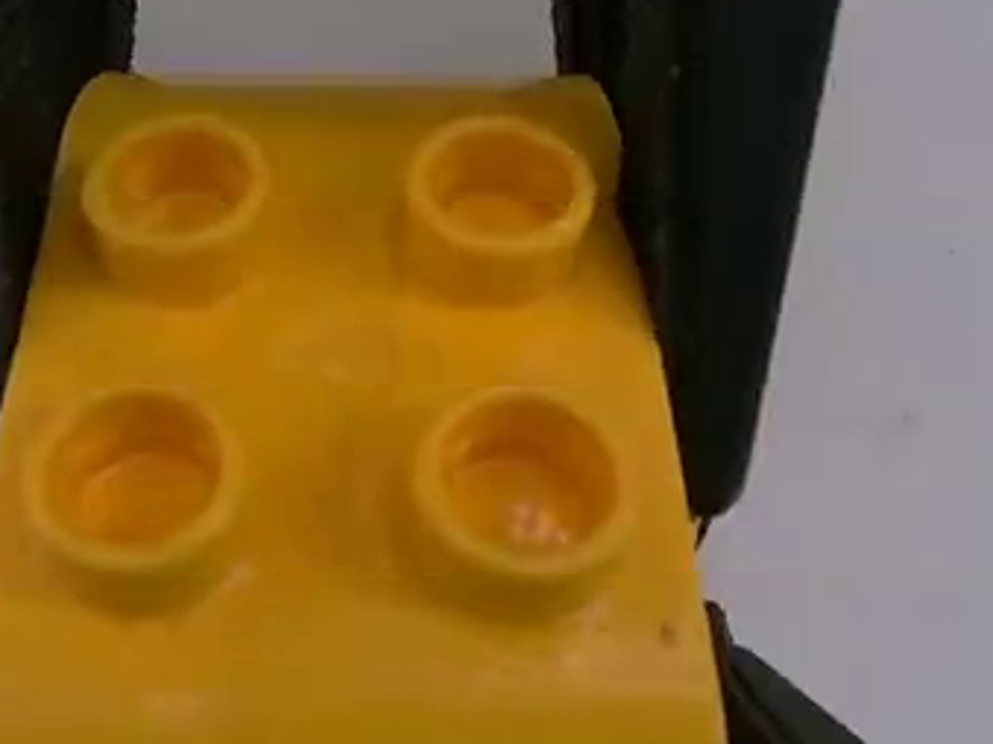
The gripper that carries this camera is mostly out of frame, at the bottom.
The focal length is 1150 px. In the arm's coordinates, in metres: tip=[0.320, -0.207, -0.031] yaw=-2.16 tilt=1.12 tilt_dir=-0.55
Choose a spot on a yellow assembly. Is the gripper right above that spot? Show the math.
Yellow assembly: pixel (323, 613)
Spot straight below the gripper: (338, 716)
Gap right in the image ≈ 0.003 m
Gap up in the image ≈ -0.009 m, ignoring height (the point only appears above the landing spot because of the viewpoint)
Image right, in the arm's axes = (cos(yaw), sin(yaw)) = (cos(-2.16), sin(-2.16)) = (-0.556, -0.831)
Image up, in the arm's axes = (-sin(yaw), cos(yaw)) = (0.831, -0.556)
Move = gap right * image right + gap up * image up = 0.003 * (-0.556, -0.831) + (-0.009) * (0.831, -0.556) = (-0.009, 0.003) m
Goal = tip + move = (0.320, -0.207) + (-0.009, 0.003) = (0.311, -0.204) m
Length of the move = sqrt((-0.009)^2 + 0.003^2) = 0.009 m
Lined up (within 0.02 m)? 0.009 < 0.02, so yes
